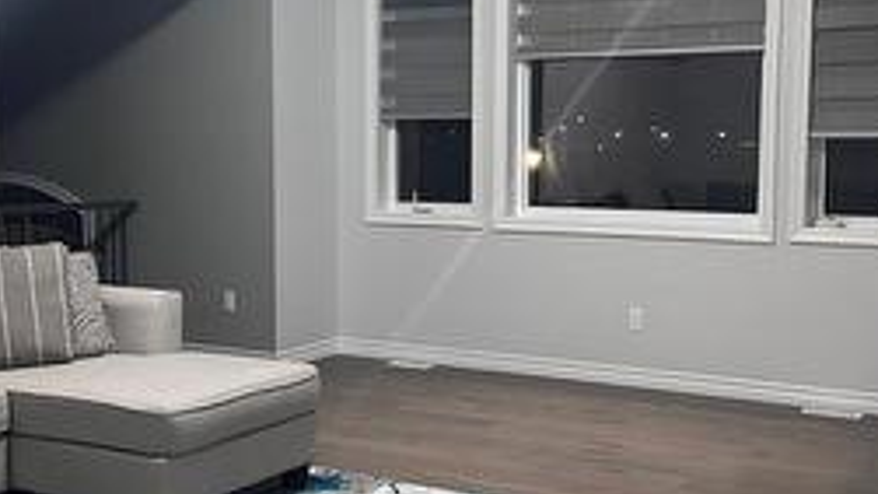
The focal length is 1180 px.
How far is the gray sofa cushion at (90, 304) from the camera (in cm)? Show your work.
Opposite edges: (81, 251), (94, 355)
Physical size ≈ 37.6 cm
Apparent size = √((94 - 81)² + (355 - 251)²) = 105 px
Distance from the camera = focal length · physical size / apparent size = 1180 · 37.6 / 105 = 422.6 cm
